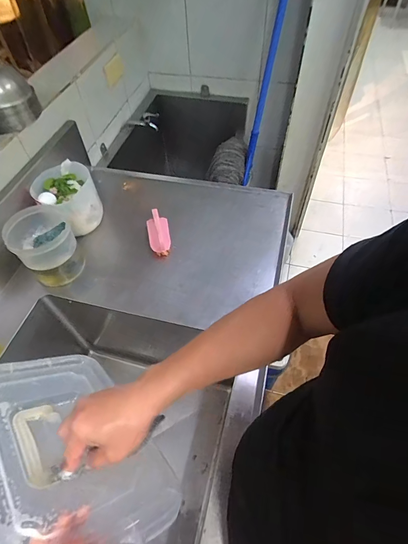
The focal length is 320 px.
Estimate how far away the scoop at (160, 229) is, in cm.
85.6
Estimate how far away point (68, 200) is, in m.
0.791
